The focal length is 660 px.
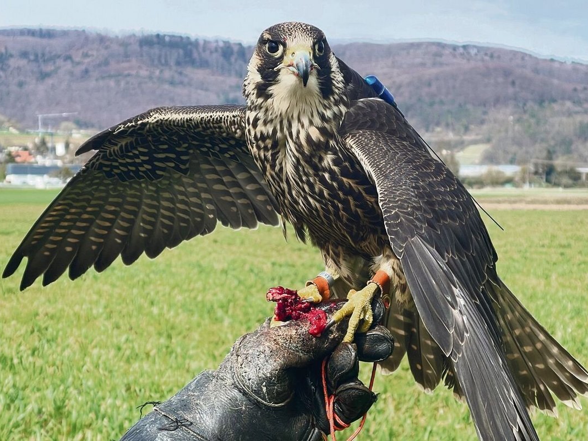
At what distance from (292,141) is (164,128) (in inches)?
34.2

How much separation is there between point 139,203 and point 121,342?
1537 millimetres

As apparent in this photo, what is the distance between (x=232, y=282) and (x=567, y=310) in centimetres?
350

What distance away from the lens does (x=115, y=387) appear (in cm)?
395

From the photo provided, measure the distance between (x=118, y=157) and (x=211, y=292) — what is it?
3.39 m

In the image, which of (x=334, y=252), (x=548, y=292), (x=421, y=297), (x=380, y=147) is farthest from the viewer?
(x=548, y=292)

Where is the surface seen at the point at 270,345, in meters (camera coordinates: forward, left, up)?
(2.15, 0.08, -0.40)

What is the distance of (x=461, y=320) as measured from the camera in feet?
6.87

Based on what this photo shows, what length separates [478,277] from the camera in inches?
99.4

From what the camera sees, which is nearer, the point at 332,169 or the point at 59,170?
the point at 332,169

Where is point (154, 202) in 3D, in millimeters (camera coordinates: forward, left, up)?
(3777, 787, 103)

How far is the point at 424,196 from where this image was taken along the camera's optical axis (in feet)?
7.90

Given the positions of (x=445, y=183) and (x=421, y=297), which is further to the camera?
(x=445, y=183)

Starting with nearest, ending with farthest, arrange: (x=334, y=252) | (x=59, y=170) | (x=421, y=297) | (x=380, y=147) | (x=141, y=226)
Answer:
(x=421, y=297) → (x=380, y=147) → (x=334, y=252) → (x=141, y=226) → (x=59, y=170)

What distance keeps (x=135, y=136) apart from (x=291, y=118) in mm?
1014

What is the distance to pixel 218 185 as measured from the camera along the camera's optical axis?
3743 mm

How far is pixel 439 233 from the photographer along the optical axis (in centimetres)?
237

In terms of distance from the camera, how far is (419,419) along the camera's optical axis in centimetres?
366

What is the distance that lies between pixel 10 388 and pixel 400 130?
267 centimetres

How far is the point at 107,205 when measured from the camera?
3.72 m

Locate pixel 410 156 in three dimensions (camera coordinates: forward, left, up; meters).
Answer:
(2.61, -0.46, 0.25)

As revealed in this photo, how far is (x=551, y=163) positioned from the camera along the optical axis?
257 ft

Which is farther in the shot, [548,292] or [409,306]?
[548,292]
